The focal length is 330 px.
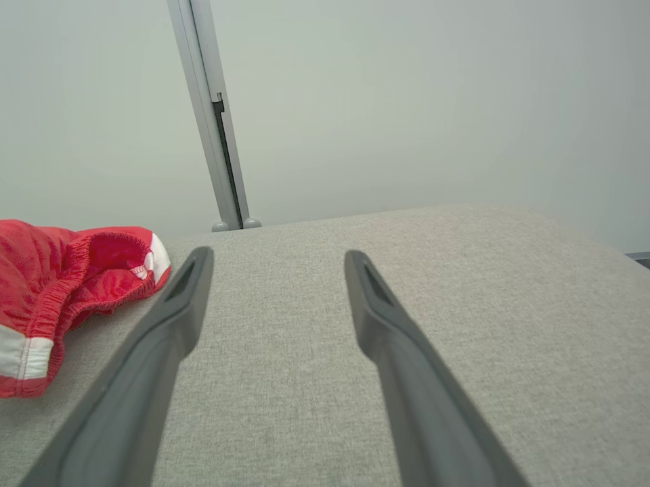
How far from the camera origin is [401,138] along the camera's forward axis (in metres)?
0.644

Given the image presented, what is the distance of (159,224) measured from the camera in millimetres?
680

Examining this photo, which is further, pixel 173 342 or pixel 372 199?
pixel 372 199

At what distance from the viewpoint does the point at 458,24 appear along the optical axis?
55.8 centimetres

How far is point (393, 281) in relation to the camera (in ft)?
0.947

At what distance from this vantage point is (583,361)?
21.4cm

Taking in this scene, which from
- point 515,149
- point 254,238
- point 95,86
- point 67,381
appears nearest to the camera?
point 67,381

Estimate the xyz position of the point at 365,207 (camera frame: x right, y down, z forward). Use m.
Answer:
(0.083, -0.075, 0.708)

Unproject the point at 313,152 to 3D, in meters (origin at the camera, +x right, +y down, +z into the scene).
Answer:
(-0.023, -0.176, 0.640)

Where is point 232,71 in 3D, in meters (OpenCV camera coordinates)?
(-0.160, -0.301, 0.556)

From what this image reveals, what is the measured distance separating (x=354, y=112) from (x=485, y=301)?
0.452m

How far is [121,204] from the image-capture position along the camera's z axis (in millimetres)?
650

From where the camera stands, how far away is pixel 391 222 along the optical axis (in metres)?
0.390

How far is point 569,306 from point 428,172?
467 mm

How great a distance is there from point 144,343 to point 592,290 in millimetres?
316

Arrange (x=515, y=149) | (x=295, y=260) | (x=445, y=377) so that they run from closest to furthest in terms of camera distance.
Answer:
(x=445, y=377) → (x=295, y=260) → (x=515, y=149)

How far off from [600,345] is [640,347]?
0.023 metres

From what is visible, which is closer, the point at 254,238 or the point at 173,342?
the point at 173,342

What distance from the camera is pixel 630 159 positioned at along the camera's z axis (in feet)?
2.300

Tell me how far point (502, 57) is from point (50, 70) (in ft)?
2.586

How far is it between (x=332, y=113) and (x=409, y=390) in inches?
23.72

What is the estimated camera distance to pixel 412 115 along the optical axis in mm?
624

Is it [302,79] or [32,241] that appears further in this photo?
[302,79]
